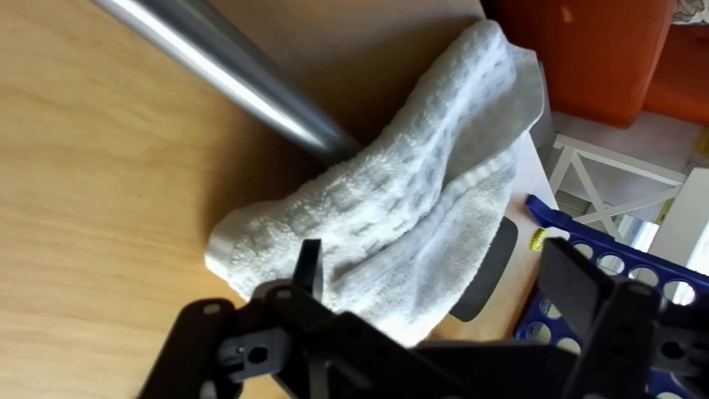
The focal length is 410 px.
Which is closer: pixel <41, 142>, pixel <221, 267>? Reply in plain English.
Pixel <41, 142> is nearer the lens.
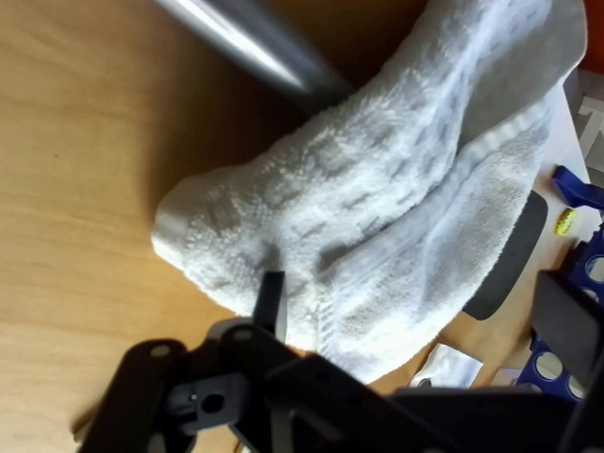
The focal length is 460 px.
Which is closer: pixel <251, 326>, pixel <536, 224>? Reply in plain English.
Pixel <251, 326> is nearer the lens.
